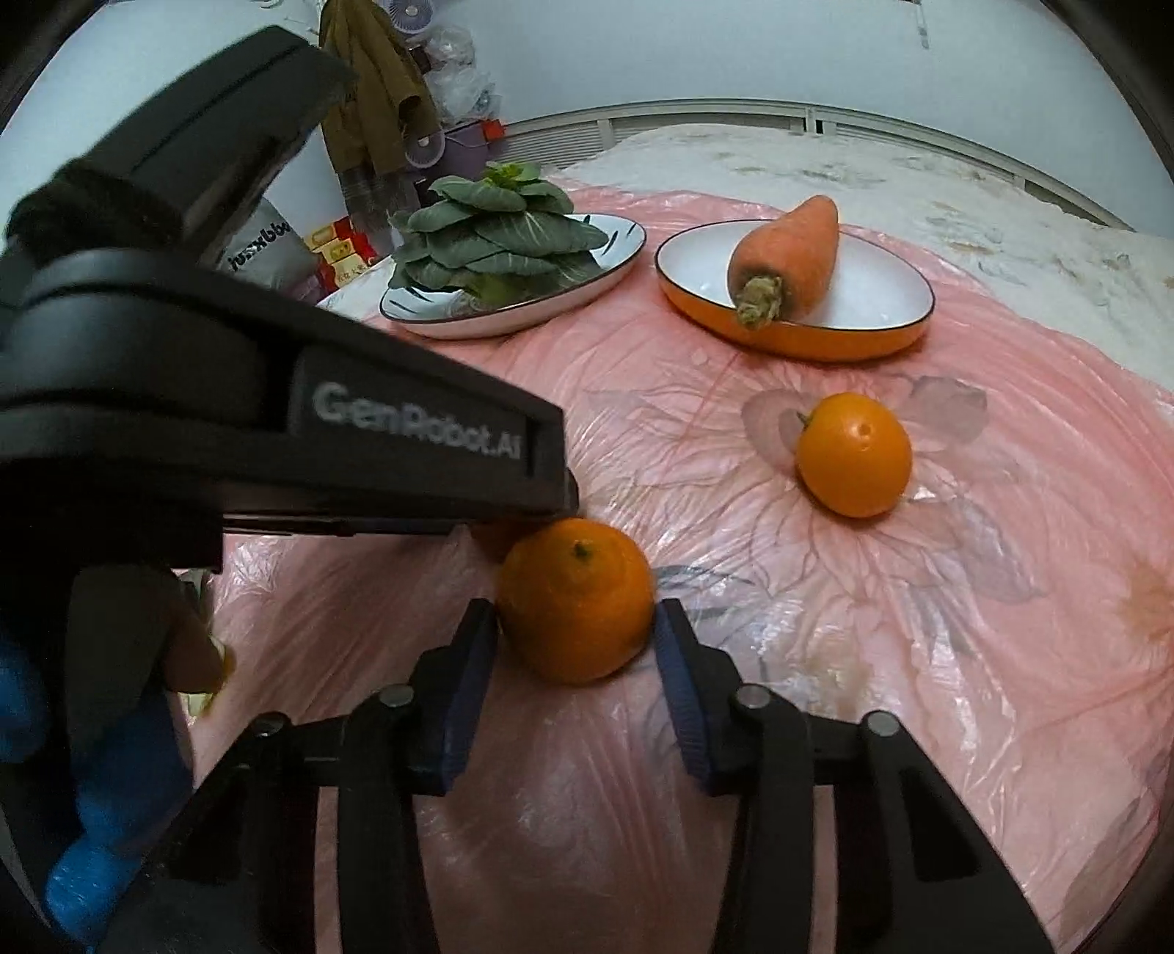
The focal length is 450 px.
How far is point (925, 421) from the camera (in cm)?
14.3
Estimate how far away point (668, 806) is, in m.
0.086
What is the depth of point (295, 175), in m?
1.055
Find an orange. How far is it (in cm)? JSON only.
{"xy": [577, 591], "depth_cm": 10.3}
